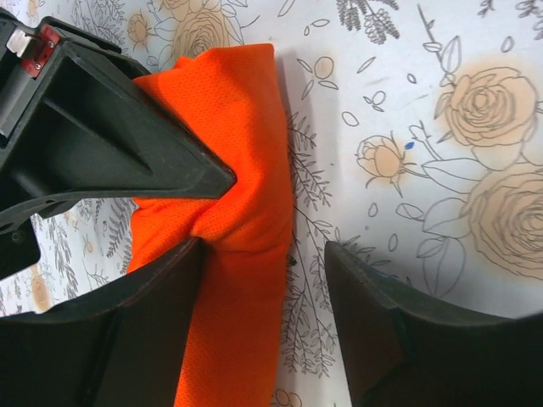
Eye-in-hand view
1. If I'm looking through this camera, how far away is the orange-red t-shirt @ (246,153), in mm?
131 millimeters
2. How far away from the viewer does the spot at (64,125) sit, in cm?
14.0 centimeters
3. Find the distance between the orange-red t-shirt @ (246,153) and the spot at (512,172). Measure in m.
0.093 meters
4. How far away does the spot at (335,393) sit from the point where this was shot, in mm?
161 millimeters
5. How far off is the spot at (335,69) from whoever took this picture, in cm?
14.1 centimeters
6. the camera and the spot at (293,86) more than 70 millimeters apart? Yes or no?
yes
